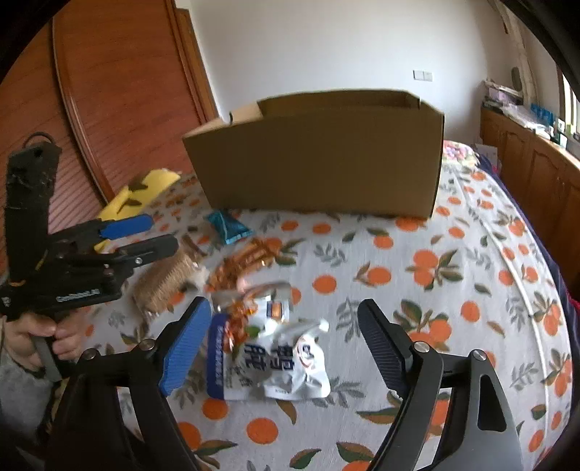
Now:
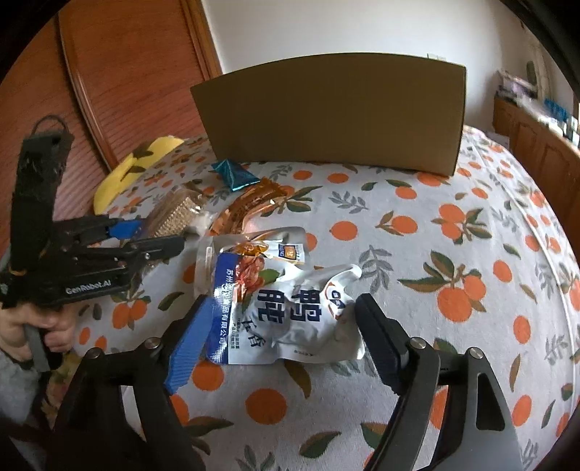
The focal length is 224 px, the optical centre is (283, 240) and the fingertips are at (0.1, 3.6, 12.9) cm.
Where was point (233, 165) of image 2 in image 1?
[226, 218]
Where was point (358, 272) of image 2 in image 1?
[325, 327]
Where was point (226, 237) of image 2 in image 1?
[222, 293]
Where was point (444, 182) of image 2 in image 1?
[422, 225]
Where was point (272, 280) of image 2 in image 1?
[255, 335]
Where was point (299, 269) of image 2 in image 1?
[278, 324]
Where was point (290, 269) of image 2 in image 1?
[270, 324]
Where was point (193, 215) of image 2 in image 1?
[191, 270]
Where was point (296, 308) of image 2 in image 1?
[274, 361]
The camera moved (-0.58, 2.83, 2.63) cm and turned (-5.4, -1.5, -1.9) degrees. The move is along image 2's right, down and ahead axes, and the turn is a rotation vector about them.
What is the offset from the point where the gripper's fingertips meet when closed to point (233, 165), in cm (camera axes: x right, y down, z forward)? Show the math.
In image 1: (226, 218)
Lens distortion: too large to triangulate
Depth by eye ≈ 23.3 cm
Right of the camera ≈ -5.5 cm
Down from the camera ≈ -8.2 cm
From the fingertips = (right, down, depth) - fingertips = (-5.5, -8.2, 23.3) - (0.1, 3.6, 12.9) = (-5.6, -11.8, 10.4) cm
Is that point where the fingertips would close? no
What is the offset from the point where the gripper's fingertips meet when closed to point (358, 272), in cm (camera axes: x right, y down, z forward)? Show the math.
In image 1: (325, 327)
Lens distortion: too large to triangulate
Depth by eye ≈ 12.3 cm
Right of the camera ≈ 4.3 cm
Down from the camera ≈ 1.9 cm
From the fingertips = (right, down, depth) - fingertips = (4.3, 1.9, 12.3) - (0.1, 3.6, 12.9) = (4.2, -1.7, -0.6) cm
Is that point where the fingertips would close? no
